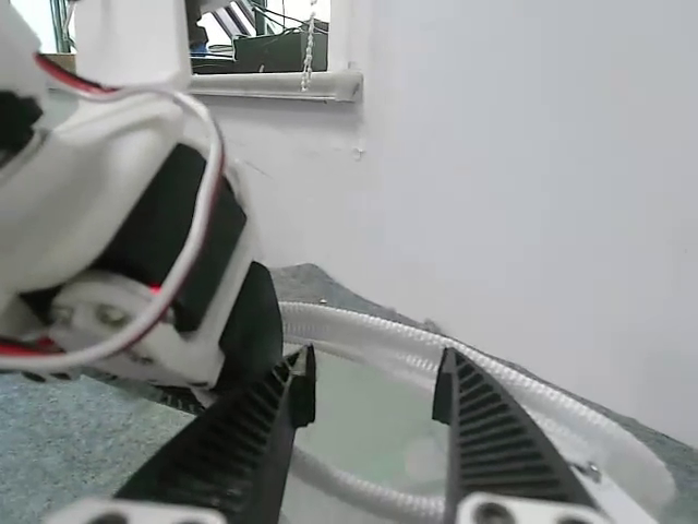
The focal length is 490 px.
Operator: How far does the camera sit from the point at (x=560, y=27) in cm? A rough figure will do. Reply in plain English.
Robot: The distance between the lens and the point at (x=560, y=27) is 40 cm.
Operator: How far does the camera sit from the point at (x=38, y=463) in cm? A rough figure will do. Reply in plain English.
Robot: The distance between the lens and the point at (x=38, y=463) is 35 cm.
Operator: How far does the camera sit from the point at (x=554, y=181) in cm? A rough figure will do. Reply in plain English.
Robot: The distance between the lens and the point at (x=554, y=181) is 43 cm.
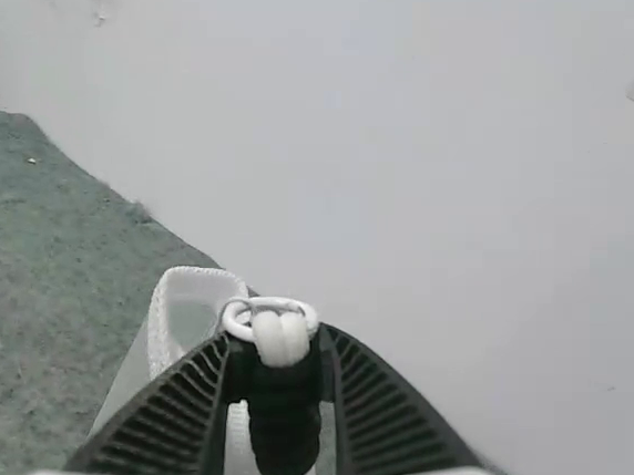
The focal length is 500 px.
Operator: How far does the camera sit from the point at (x=450, y=322) in cm? A rough figure will do. Reply in plain English.
Robot: The distance between the lens and the point at (x=450, y=322) is 47 cm.
Operator: How far does the camera sit from the point at (x=351, y=192) in cm? A rough figure will do. Reply in plain English.
Robot: The distance between the lens and the point at (x=351, y=192) is 48 cm.
Operator: How far does the camera sit from the point at (x=96, y=284) in cm? A rough figure will do. Reply in plain English.
Robot: The distance between the lens and the point at (x=96, y=284) is 47 cm.
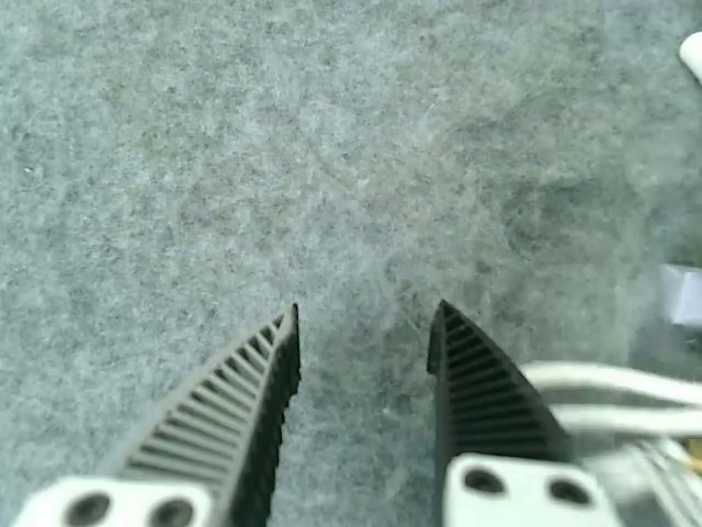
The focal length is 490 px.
Operator: How far does the camera sit from the point at (x=371, y=482) in cm? A rough figure will do. Reply in plain English.
Robot: The distance between the lens and the point at (x=371, y=482) is 14 cm.
Operator: How far does the camera sit from the point at (x=659, y=190) in cm? A rough figure will do. Reply in plain English.
Robot: The distance between the lens and the point at (x=659, y=190) is 15 cm.
Operator: How far does the camera sit from the point at (x=407, y=346) in cm? A rough figure will do. Reply in plain English.
Robot: The distance between the lens and the point at (x=407, y=346) is 14 cm.
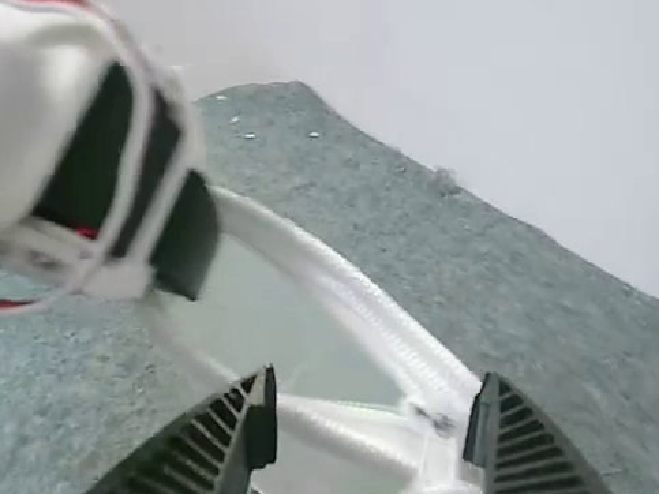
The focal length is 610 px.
Operator: How far does the camera sit from the point at (x=264, y=169) in cm? A rough figure will do. Reply in plain English.
Robot: The distance between the lens and the point at (x=264, y=169) is 57 cm.
Operator: How far does the camera sit from the point at (x=605, y=223) in cm? A rough figure will do. Reply in plain English.
Robot: The distance between the lens and the point at (x=605, y=223) is 48 cm.
Operator: How far does the camera sit from the point at (x=254, y=178) in cm? A rough figure will do. Reply in plain English.
Robot: The distance between the lens and the point at (x=254, y=178) is 56 cm.
